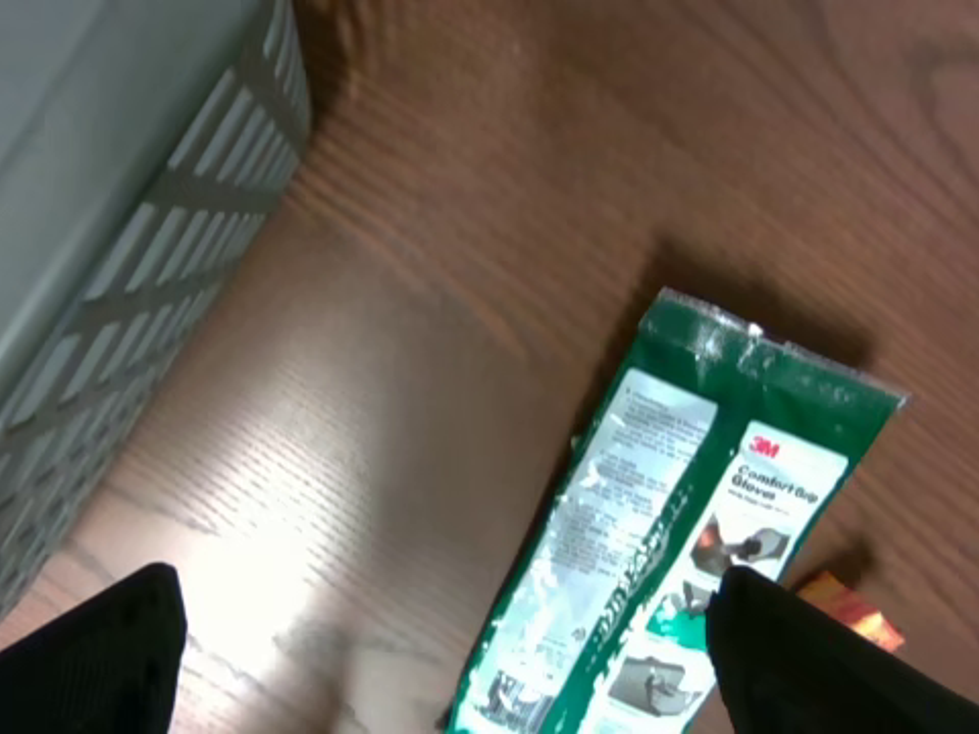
Give me the side offset to the green package seen at <737, 421>, measured from the fingertips.
Answer: Best guess: 15.3 cm to the right.
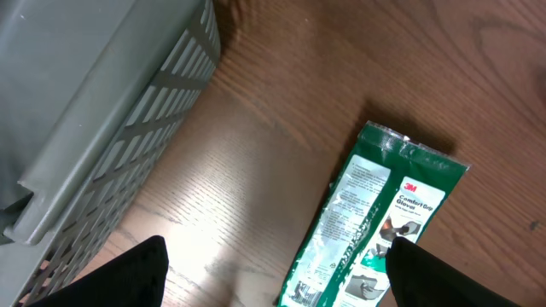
Give me the side offset to the green package seen at <398, 177>, measured from the fingertips.
Answer: Best guess: 15.3 cm to the right.
